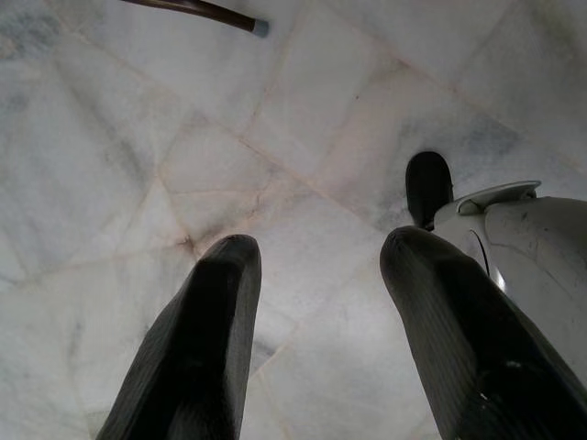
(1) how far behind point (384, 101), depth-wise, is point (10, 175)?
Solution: 16.1 centimeters
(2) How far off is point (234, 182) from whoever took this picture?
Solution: 68.7 centimeters
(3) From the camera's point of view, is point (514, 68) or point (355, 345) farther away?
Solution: point (355, 345)
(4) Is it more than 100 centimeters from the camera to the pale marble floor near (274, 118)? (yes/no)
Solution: no
